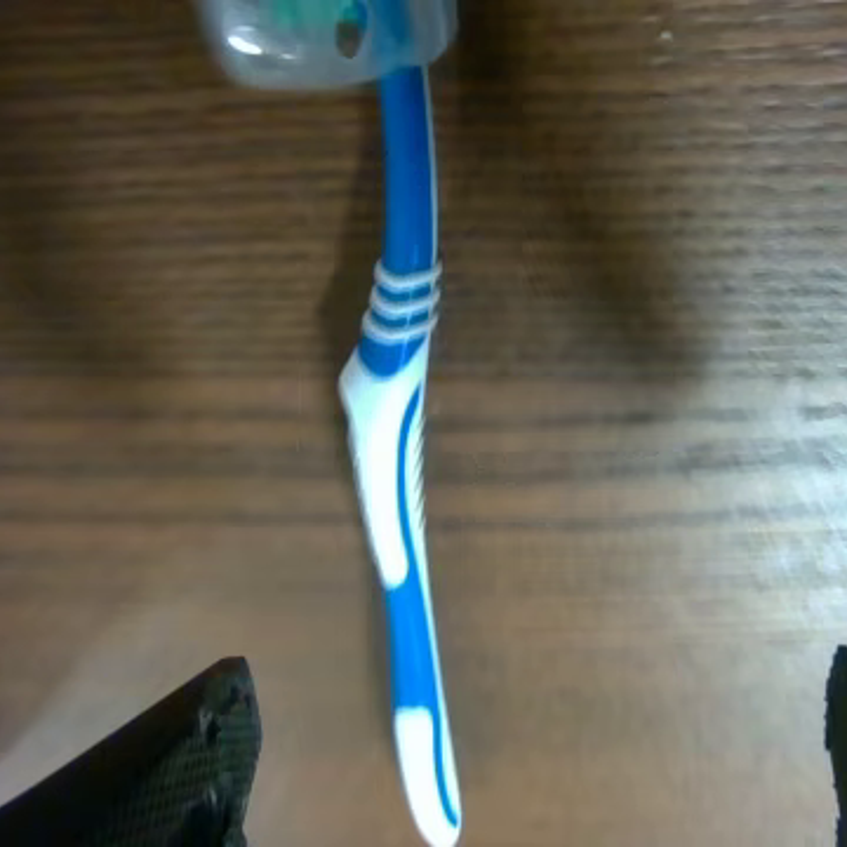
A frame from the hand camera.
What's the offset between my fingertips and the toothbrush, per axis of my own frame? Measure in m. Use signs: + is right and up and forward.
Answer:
-0.017, 0.035, 0.021
